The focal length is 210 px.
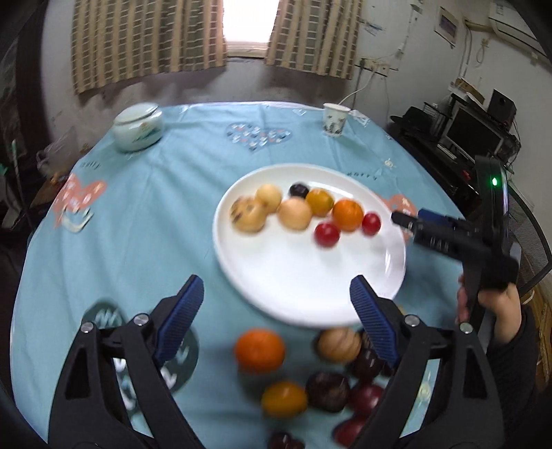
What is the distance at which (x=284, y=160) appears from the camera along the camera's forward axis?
418 mm

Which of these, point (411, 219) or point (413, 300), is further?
point (413, 300)

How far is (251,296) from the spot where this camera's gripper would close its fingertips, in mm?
72

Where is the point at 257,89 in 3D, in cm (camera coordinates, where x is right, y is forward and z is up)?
(-10.0, 98.9, 69.7)

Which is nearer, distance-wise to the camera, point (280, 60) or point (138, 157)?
point (138, 157)

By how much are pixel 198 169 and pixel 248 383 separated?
34.0 cm

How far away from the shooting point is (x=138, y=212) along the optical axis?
0.275 m

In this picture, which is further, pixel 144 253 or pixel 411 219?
pixel 144 253

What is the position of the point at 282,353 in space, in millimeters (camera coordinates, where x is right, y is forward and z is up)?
(6, 160, -119)

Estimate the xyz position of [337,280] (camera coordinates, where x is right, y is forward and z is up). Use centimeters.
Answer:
(7.4, 24.2, -7.4)

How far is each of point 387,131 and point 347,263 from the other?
1406 millimetres

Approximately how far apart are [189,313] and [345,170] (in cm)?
40.7

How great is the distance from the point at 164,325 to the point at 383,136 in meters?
0.693

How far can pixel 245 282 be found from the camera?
8.32 inches

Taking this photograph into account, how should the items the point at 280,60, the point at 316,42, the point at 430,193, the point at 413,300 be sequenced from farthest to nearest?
the point at 280,60, the point at 316,42, the point at 430,193, the point at 413,300

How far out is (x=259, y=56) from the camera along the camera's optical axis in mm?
849

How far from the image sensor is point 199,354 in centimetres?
16.8

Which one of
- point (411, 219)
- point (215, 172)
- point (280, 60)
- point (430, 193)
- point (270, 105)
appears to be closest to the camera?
point (411, 219)

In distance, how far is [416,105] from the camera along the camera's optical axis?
1098 millimetres

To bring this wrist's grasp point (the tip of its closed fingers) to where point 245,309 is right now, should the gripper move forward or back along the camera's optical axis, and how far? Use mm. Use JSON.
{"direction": "forward", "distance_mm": 79}

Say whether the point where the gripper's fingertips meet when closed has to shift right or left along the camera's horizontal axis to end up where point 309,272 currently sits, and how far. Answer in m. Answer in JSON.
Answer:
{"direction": "right", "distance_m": 0.040}

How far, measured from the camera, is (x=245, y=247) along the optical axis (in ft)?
0.840

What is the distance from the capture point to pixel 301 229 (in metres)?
0.280

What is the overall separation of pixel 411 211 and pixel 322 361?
325 mm

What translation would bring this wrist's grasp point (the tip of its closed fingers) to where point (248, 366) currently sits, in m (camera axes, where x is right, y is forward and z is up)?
(-0.023, 0.018, -0.091)

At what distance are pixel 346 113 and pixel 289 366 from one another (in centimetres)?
55.5

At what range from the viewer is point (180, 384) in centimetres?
14.0
